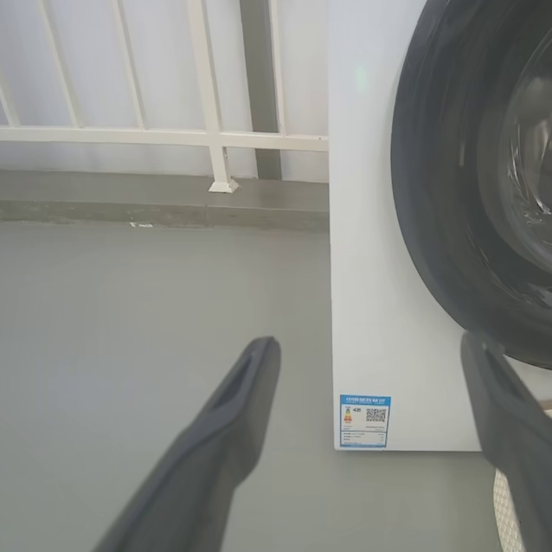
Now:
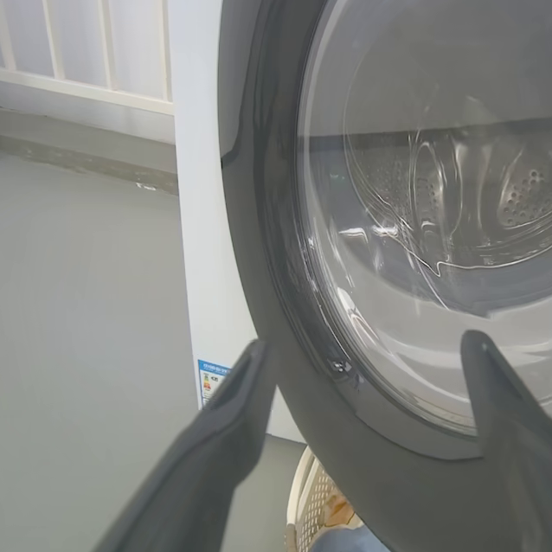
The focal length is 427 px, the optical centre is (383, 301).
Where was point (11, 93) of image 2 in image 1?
out of view
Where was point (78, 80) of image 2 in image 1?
[36, 123]
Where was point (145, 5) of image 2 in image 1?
[103, 28]
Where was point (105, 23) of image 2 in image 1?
[60, 55]
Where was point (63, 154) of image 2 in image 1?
[38, 207]
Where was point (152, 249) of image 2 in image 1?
[184, 290]
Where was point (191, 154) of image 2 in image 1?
[349, 187]
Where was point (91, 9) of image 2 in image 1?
[40, 43]
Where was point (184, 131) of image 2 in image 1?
[342, 164]
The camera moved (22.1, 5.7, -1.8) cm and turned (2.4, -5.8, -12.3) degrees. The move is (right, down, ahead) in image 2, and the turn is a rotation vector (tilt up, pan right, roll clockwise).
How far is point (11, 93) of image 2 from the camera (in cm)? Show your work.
Match in image 1: out of view, so can't triangulate
Estimated depth ~ 138.3 cm
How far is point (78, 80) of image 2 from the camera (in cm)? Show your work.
Match in image 1: (36, 123)
Lens distortion: too large to triangulate
Estimated depth ~ 127.0 cm
